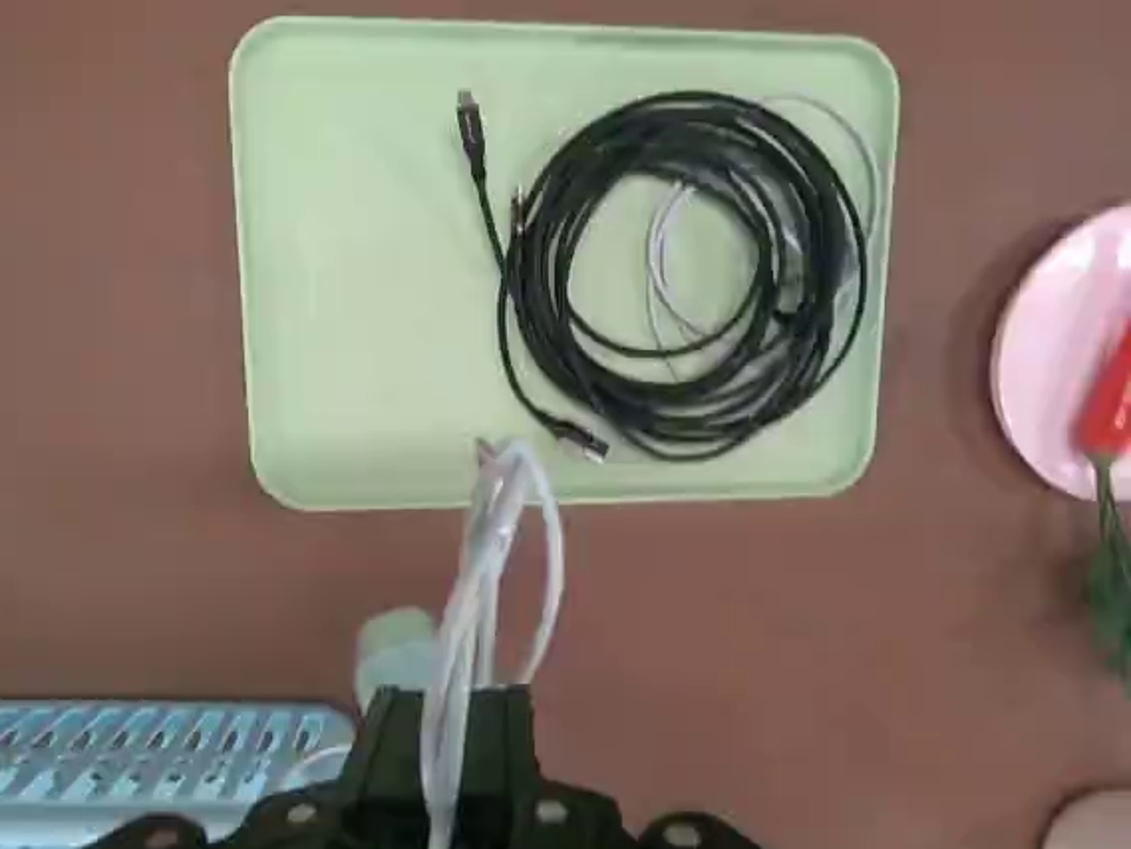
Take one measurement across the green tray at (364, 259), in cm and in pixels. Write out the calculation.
True span ≈ 37.9 cm
Edge pixels: (241, 263), (885, 263)
Span in the image = 885 − 241 = 644 px
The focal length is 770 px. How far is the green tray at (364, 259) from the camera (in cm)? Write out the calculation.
Depth = focal length × true span / span in the image = 770 × 37.9 / 644 = 45.3 cm
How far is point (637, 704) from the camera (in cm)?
50.0
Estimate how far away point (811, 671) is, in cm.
51.0
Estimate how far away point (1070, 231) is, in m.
0.466
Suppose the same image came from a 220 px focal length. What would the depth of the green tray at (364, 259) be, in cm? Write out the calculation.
Depth = focal length × true span / span in the image = 220 × 37.9 / 644 = 12.9 cm
